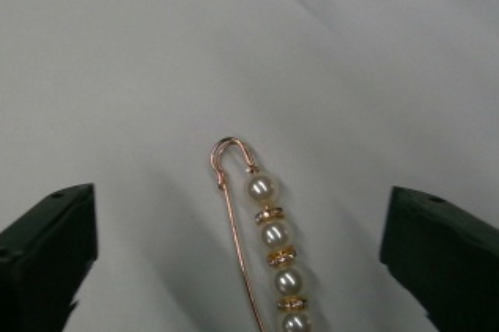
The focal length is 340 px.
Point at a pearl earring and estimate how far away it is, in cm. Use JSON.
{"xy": [288, 280], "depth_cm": 10.5}
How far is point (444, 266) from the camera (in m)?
0.07
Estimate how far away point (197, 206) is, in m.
0.12
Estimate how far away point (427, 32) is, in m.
0.12
